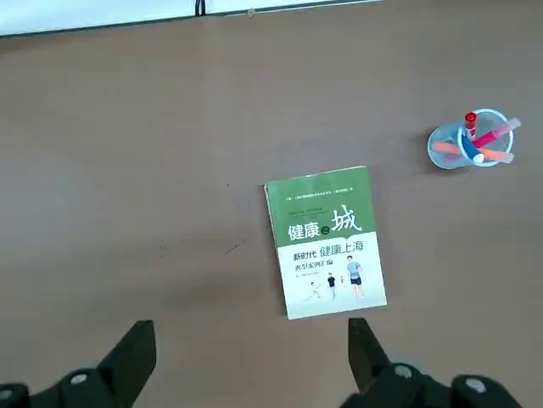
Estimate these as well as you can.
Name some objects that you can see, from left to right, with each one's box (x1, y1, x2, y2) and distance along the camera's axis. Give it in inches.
green and white book: [264, 167, 386, 319]; 22.0 in
clear blue plastic cup: [428, 109, 513, 169]; 21.0 in

